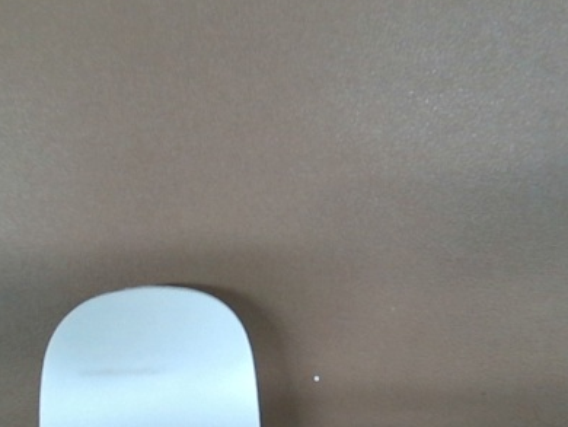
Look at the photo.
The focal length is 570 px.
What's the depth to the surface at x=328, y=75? 15.3 centimetres
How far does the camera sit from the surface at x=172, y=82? 15.2 centimetres
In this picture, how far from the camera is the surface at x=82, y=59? 15.1 centimetres
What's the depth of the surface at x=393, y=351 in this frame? 15.6 centimetres
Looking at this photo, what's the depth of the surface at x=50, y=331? 15.2 centimetres
